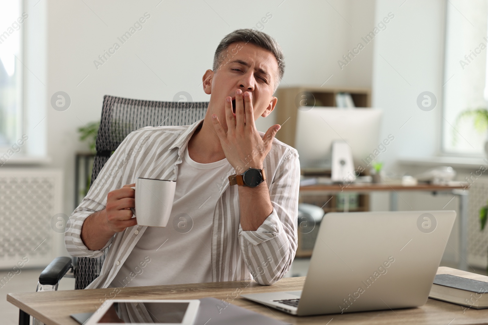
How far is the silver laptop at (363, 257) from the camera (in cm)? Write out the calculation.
Edges: (243, 296), (431, 287)
Actual size ≈ 30.6 cm
Apparent size = √((431 − 243)² + (296 − 287)²) = 188 px
Focal length ≈ 510 px
Distance from the camera = focal length × actual size ÷ apparent size = 510 × 30.6 ÷ 188 = 83.0 cm
